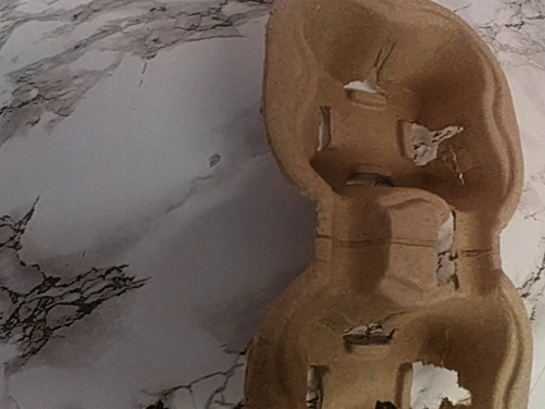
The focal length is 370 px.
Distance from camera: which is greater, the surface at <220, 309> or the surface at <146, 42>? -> the surface at <146, 42>
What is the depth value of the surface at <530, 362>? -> 10.2 centimeters
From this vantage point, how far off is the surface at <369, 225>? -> 10.7 centimeters
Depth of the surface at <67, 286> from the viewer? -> 12.5 centimeters
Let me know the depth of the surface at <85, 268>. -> 12.8 centimeters
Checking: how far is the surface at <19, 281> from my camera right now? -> 12.2 centimeters
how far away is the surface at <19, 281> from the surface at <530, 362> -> 20.0 centimeters
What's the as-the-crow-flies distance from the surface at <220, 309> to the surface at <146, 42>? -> 12.5 centimeters
